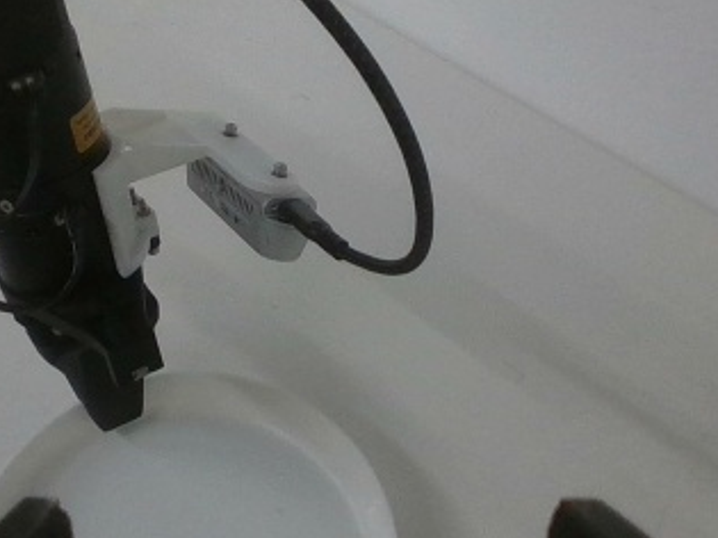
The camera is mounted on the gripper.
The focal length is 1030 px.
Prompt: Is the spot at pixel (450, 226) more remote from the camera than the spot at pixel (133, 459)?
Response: yep

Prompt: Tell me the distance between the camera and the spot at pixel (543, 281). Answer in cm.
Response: 63.6

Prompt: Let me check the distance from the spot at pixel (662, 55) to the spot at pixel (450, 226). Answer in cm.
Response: 17.4

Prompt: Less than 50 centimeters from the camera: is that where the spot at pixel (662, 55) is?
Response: nope

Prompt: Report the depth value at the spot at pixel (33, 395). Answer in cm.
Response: 53.4

